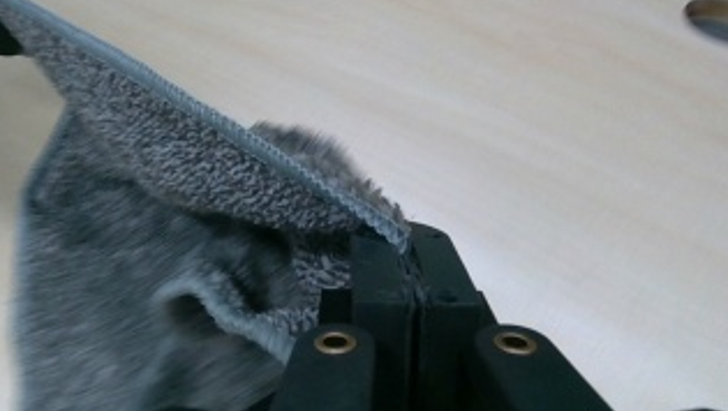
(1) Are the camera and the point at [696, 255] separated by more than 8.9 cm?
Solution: yes
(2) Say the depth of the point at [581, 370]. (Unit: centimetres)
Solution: approximately 19.0 cm
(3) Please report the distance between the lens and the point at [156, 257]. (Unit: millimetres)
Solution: approximately 212 mm
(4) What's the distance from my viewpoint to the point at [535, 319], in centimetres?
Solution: approximately 20.2 cm
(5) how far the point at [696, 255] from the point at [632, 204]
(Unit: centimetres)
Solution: approximately 3.4 cm
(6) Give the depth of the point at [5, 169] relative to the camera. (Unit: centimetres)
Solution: approximately 25.4 cm
